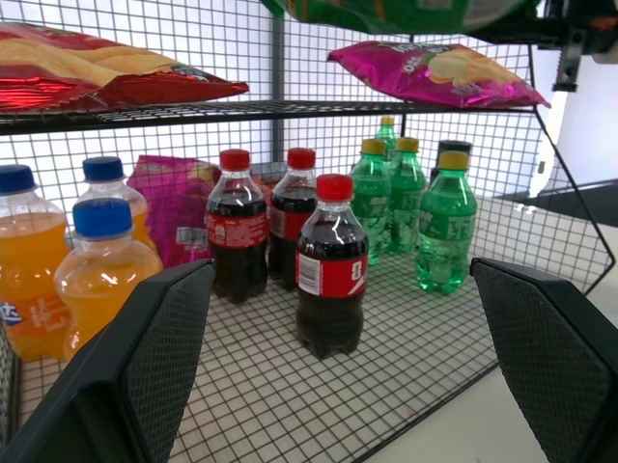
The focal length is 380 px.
Of the surface at (177, 179) and the surface at (182, 373), the more remote from the camera is the surface at (177, 179).
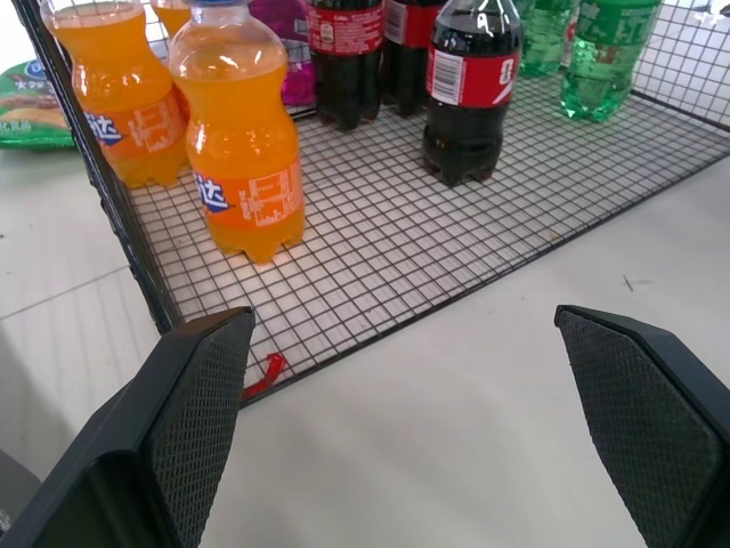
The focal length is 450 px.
Of the surface at (66, 276) and the surface at (302, 387), the more remote from the camera is the surface at (66, 276).
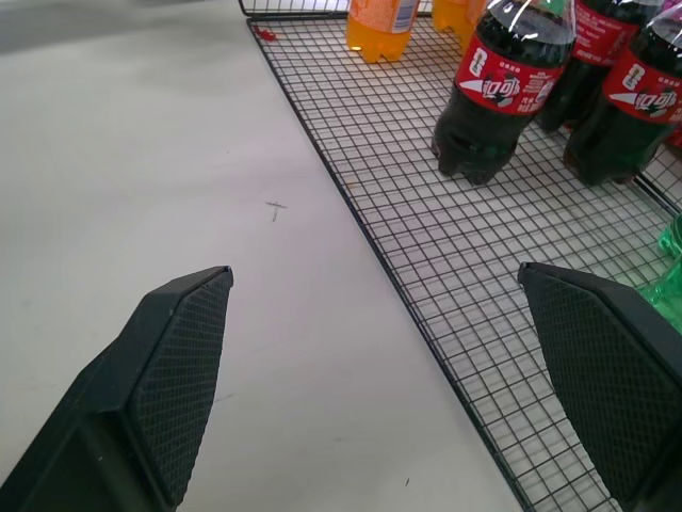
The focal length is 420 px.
Of the surface at (246, 56) and the surface at (406, 378), the more remote from the camera is the surface at (246, 56).
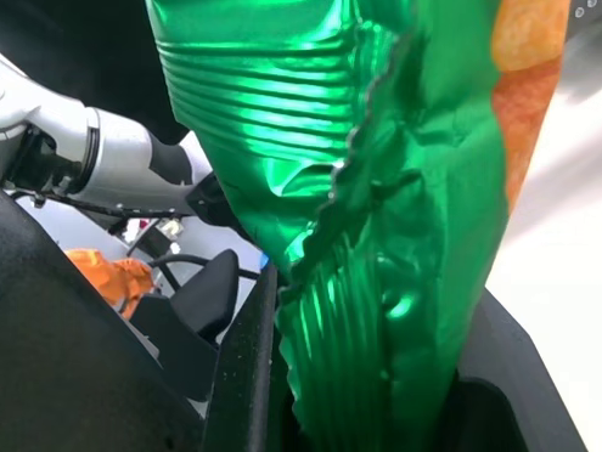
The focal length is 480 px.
Of the surface at (214, 411) and the surface at (595, 114), the more remote from the camera is the surface at (595, 114).
